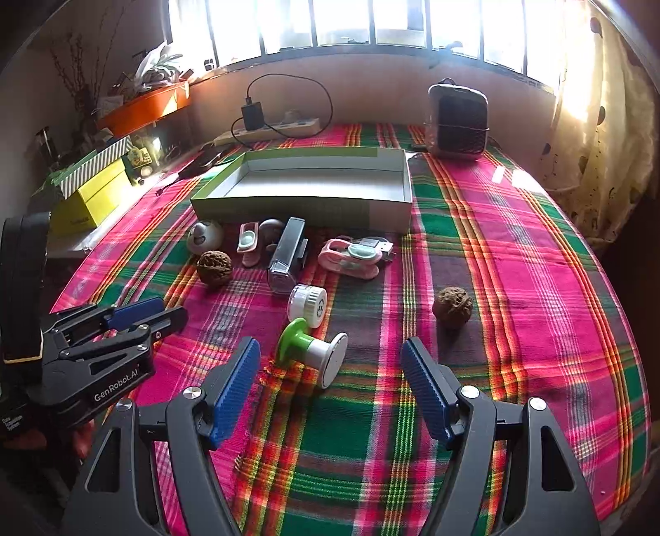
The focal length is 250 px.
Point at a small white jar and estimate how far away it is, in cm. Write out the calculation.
Pixel: (307, 299)
Edge pixels: (288, 301), (325, 310)
Size in pixels = √((325 - 288)² + (310 - 301)²) = 38 px
Actual size ≈ 2.6 cm
Depth = focal length · actual size / size in pixels = 250 · 2.6 / 38 = 17.1 cm
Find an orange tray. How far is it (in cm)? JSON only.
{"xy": [140, 106], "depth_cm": 36.7}
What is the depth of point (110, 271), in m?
0.24
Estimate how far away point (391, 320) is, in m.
0.17
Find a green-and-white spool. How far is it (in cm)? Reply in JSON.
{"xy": [313, 354], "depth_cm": 13.0}
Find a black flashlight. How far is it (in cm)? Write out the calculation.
Pixel: (286, 255)
Edge pixels: (274, 252), (303, 260)
Size in pixels = √((303 - 274)² + (260 - 252)²) = 30 px
Actual size ≈ 2.4 cm
Depth = focal length · actual size / size in pixels = 250 · 2.4 / 30 = 20.0 cm
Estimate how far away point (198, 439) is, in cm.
5.2
